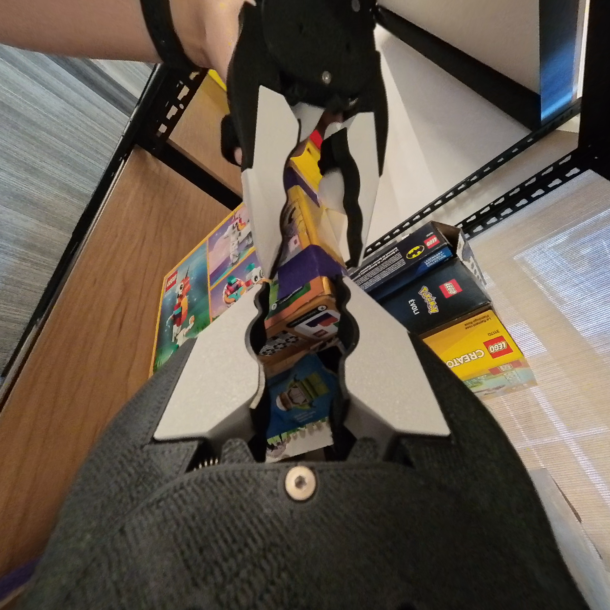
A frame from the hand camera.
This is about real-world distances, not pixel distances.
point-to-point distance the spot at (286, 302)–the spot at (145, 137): 15.0 inches.
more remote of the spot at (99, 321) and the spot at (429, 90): The spot at (429, 90).
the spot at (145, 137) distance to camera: 14.2 inches.
